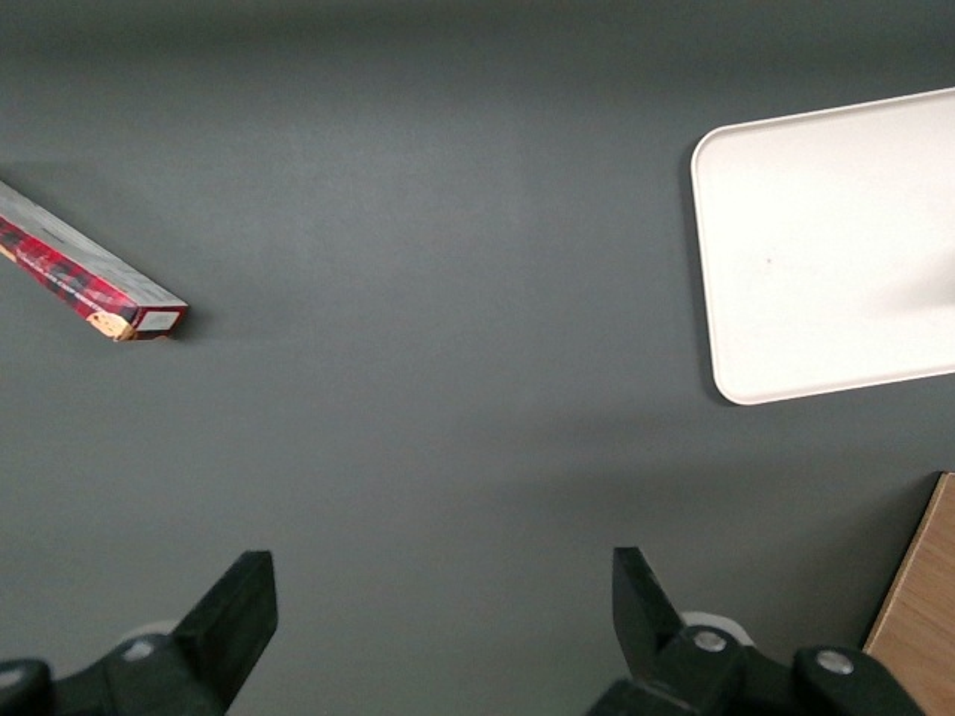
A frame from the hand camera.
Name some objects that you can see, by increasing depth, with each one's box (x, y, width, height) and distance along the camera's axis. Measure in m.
red plaid box: [0, 183, 188, 157]; 0.475 m
white tray: [692, 90, 263, 314]; 0.550 m

